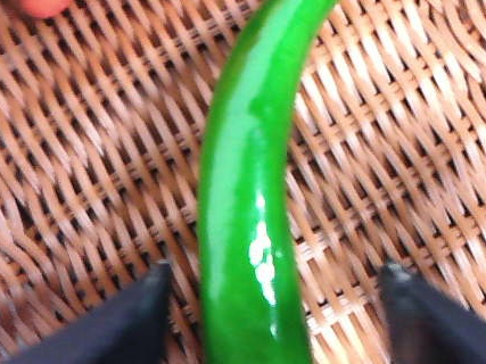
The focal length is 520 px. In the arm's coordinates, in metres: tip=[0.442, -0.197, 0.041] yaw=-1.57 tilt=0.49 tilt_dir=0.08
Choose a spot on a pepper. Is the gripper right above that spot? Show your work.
Pepper: at (252, 242)
Spot straight below the gripper: (276, 278)
Error right in the picture ≈ -0.005 m
Error up in the picture ≈ 0.009 m
Picture right, in the arm's axes = (cos(yaw), sin(yaw)) = (cos(-1.57), sin(-1.57)) = (0.001, -1.000)
Picture up, in the arm's axes = (-sin(yaw), cos(yaw)) = (1.000, 0.001)
Move = error right × picture right + error up × picture up = -0.005 × (0.001, -1.000) + 0.009 × (1.000, 0.001) = (0.009, 0.005) m
Target = tip + move = (0.442, -0.197) + (0.009, 0.005) = (0.451, -0.192) m
Distance to move = √(0.009² + 0.005²) = 0.010 m
Lined up (within 0.02 m)? 0.010 < 0.02, so yes
